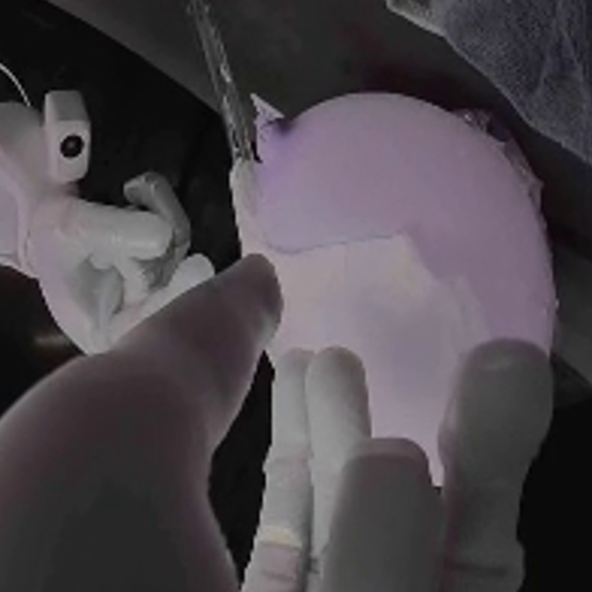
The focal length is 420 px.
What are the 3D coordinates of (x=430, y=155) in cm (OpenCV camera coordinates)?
(5.6, -4.9, 17.2)

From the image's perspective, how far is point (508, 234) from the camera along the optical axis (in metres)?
0.166

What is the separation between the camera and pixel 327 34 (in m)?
0.232

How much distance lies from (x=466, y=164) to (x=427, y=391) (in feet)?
0.256

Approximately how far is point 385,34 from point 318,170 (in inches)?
2.96

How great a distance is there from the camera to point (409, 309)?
0.532 feet

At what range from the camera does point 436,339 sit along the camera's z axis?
0.526ft

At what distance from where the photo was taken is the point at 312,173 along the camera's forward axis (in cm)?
18.1

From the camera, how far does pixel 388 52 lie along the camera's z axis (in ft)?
0.695

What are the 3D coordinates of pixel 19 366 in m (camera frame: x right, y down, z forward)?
(-0.946, 0.146, 1.199)

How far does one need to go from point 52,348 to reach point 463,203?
140.8 cm

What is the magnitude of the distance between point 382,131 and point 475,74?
0.165 feet

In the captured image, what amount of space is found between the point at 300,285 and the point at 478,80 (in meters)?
0.112

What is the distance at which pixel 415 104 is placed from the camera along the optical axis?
18.9 centimetres

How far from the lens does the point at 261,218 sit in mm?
193

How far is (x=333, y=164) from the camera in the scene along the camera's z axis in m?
0.178

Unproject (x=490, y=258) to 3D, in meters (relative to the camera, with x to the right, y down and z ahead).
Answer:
(0.078, -0.016, 0.162)
